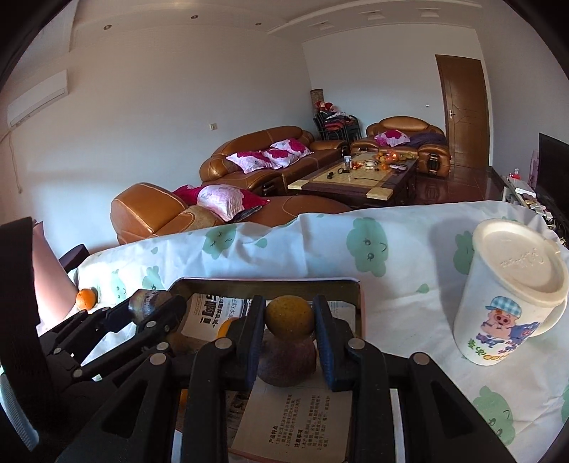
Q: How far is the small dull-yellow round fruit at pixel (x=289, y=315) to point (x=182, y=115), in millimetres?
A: 2845 millimetres
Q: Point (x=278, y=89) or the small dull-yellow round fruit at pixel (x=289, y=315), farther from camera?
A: Point (x=278, y=89) is farther.
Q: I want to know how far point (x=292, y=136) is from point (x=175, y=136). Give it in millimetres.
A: Best guess: 1797 millimetres.
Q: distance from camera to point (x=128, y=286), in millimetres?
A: Roughly 275 millimetres from the viewpoint.
